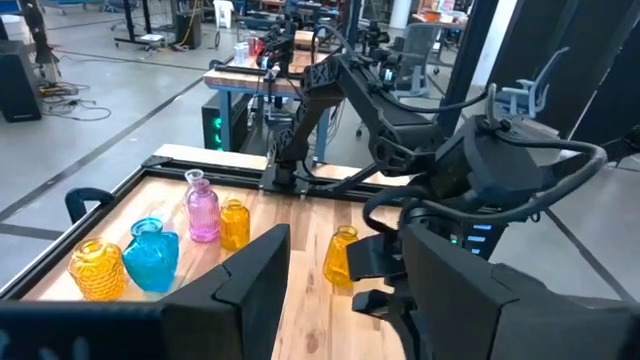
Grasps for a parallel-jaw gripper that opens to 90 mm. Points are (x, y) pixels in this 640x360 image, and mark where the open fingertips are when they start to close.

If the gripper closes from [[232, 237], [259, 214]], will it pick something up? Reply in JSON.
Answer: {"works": false, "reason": "slips"}

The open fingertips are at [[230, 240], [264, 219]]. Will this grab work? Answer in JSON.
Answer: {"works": false, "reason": "misses"}

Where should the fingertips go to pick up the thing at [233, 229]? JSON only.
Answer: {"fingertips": [[215, 221], [254, 218]]}

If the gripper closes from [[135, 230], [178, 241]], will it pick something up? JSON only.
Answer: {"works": true}

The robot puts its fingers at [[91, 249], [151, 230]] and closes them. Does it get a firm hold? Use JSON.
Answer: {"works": false, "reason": "finger_hits_object"}

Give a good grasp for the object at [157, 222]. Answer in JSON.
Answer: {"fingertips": [[118, 243], [174, 225]]}

